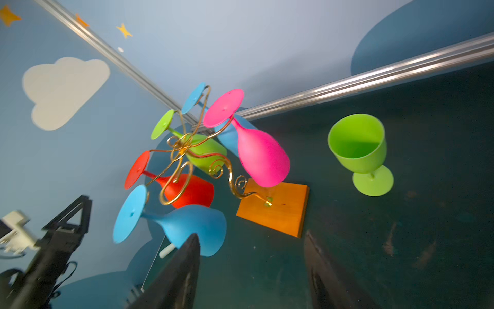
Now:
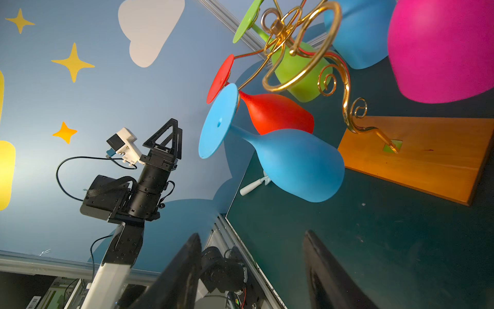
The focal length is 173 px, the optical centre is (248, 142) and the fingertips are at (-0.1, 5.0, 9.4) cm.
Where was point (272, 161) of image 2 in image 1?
[175, 232]
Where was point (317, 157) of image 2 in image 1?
[207, 225]
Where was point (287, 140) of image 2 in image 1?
[186, 215]
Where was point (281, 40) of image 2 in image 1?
[182, 151]
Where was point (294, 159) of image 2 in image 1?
[190, 229]
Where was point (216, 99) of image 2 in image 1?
[131, 191]
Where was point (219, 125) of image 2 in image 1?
[132, 215]
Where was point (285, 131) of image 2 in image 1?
[186, 208]
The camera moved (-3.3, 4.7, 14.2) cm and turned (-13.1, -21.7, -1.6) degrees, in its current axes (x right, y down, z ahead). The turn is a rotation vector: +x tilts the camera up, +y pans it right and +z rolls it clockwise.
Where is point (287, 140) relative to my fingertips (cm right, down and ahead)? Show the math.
Match in image 1: (186, 215)
Lens distortion: small
Corrected for the turn = (186, 215) rotated by (13.1, 21.7, 1.6) degrees = (255, 168)
Shift in x = 255 - 287 = -32 px
Pixels from centre = 255 - 248 = 7 px
Depth = (focal length * move right - pixels from centre * move ahead) / shift = (173 * (-3.3) - 7 * 14.2) / (-32) = (-570.9 - 99.4) / (-32) = -670.3 / (-32) = 20.9 cm
Right of the camera = (x - centre x) * depth / focal length = (287 - 248) * 20.9 / 173 = 4.7 cm
Down from the camera = (y - centre y) * depth / focal length = (140 - 142) * 20.9 / 173 = -0.2 cm
From the fingertips = (right, down, depth) - fingertips = (4.7, -0.2, 20.9) - (-0.1, 5.0, 9.4) = (4.8, -5.2, 11.5) cm
Would the fingertips close on that exact spot? no
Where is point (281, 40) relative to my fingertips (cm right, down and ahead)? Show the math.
Match in image 1: (182, 151)
Lens distortion: small, but non-square pixels can throw off triangulation
Estimated depth ~ 19.5 cm
Right of the camera ~ 3.7 cm
Down from the camera ~ -10.8 cm
From the fingertips = (right, down, depth) - fingertips = (3.7, -10.8, 19.5) - (-0.1, 5.0, 9.4) = (3.8, -15.8, 10.1) cm
Would the fingertips close on that exact spot? no
